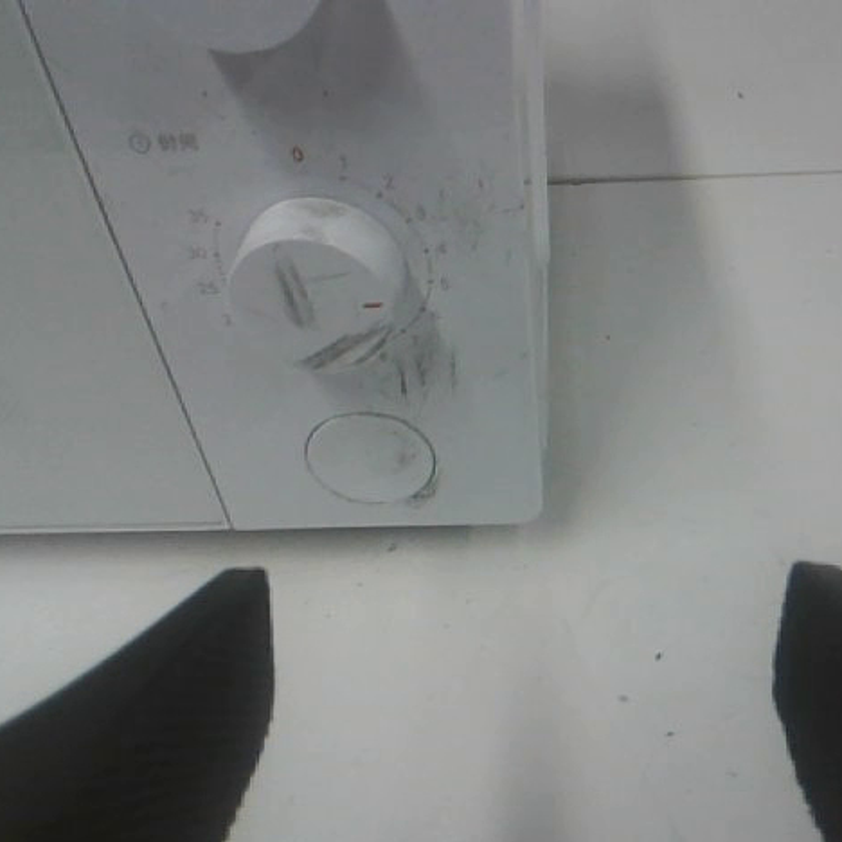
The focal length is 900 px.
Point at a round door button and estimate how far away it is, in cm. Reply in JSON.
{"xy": [371, 456], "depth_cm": 24.4}
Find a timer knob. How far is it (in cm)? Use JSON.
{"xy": [317, 277], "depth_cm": 18.7}
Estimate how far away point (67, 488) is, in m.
0.26
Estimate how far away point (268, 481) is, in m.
0.25
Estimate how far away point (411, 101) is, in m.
0.18
